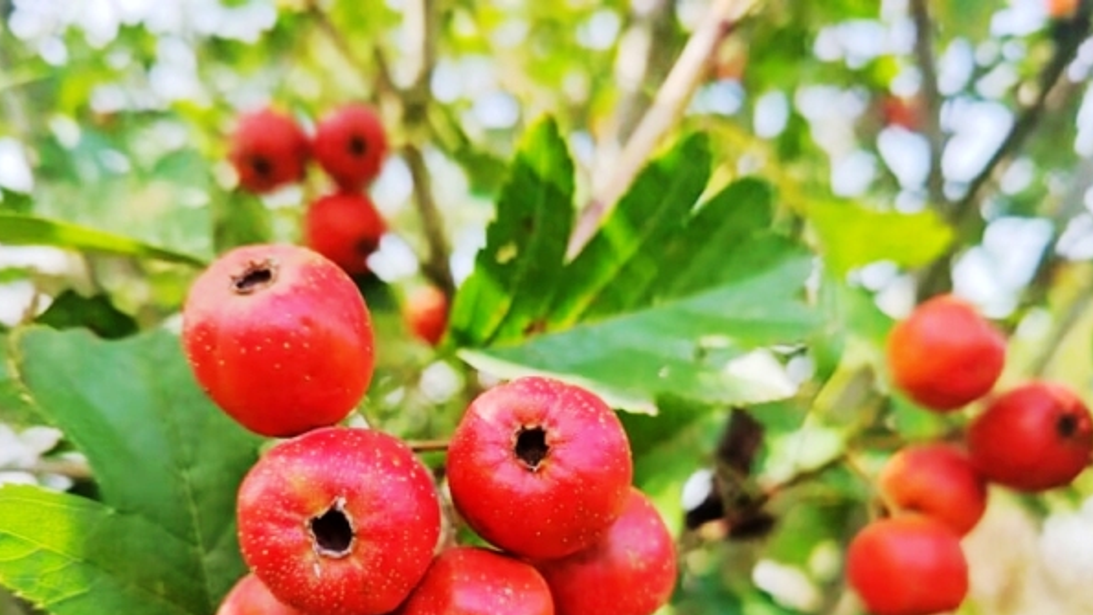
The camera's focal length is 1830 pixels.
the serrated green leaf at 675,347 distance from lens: 21.0 cm
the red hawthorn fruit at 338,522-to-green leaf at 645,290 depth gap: 4.5 cm
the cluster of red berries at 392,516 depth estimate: 16.7 cm
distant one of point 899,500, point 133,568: Point 899,500
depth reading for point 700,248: 21.7 cm
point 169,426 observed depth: 20.0 cm
